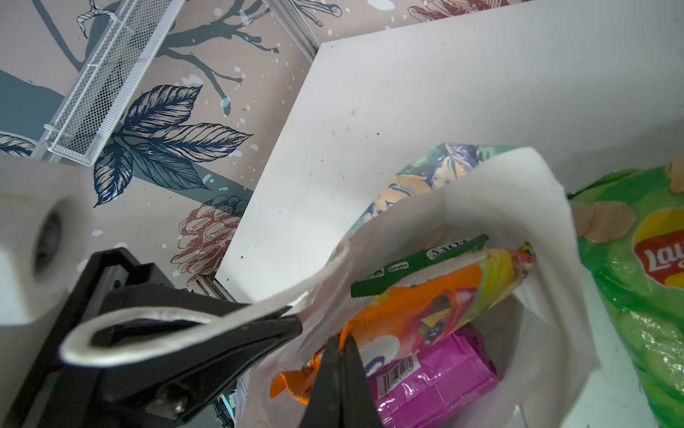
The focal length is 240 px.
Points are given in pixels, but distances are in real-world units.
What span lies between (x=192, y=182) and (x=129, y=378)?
0.623 meters

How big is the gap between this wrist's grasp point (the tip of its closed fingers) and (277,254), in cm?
47.8

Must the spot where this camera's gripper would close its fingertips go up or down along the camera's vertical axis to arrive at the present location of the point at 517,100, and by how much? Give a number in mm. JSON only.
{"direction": "up", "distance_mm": 210}

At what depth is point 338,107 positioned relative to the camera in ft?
1.933

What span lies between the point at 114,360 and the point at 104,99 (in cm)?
52.2

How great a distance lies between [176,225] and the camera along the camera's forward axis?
2.040 ft

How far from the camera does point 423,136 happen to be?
1.436ft

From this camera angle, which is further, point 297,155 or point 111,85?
point 297,155

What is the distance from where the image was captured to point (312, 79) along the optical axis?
2.253 ft

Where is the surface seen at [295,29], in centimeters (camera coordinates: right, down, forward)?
(-13.0, -50.0, 70.5)

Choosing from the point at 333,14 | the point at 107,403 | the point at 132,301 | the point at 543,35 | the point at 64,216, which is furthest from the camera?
the point at 333,14

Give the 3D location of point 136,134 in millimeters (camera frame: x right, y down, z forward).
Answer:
(-441, -155, 518)

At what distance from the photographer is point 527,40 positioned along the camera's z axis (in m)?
0.388

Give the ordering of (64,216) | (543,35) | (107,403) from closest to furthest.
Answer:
1. (107,403)
2. (543,35)
3. (64,216)

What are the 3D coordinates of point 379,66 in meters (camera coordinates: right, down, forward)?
(0.092, -0.313, 0.556)

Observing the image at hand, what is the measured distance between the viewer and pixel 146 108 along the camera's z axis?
0.520 m

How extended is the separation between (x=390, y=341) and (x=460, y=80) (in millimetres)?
465

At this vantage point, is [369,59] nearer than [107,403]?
No

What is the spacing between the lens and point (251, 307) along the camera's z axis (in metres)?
0.125

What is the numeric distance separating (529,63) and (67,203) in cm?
86.2

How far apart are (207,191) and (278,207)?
22.0 cm

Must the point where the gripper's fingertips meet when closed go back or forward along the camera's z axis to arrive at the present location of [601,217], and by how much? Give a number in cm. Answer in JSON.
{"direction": "forward", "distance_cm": 13.5}

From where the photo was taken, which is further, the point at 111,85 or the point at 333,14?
the point at 333,14

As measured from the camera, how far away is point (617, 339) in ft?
0.800

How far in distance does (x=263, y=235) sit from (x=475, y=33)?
592 mm

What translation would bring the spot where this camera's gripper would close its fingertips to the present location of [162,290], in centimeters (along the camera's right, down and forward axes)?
(-8.8, -1.4, 2.3)

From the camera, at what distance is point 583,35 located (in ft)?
1.136
